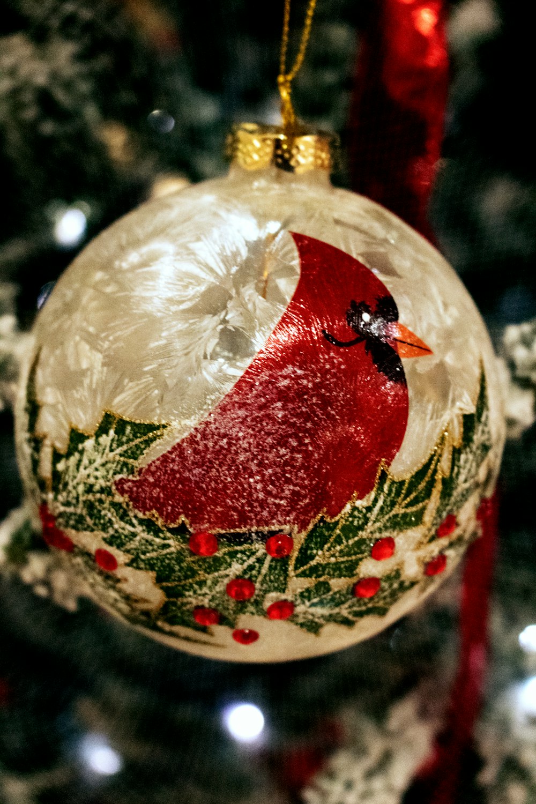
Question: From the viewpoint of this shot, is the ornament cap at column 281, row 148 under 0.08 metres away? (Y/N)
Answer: N.

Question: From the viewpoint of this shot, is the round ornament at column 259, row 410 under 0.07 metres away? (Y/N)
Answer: N.

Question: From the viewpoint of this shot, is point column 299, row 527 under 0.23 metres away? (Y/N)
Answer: Y.

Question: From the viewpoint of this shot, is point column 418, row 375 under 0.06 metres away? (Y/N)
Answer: N.

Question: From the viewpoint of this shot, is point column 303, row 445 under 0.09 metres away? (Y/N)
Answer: N.

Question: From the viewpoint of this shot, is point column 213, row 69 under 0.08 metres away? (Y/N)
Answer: N.

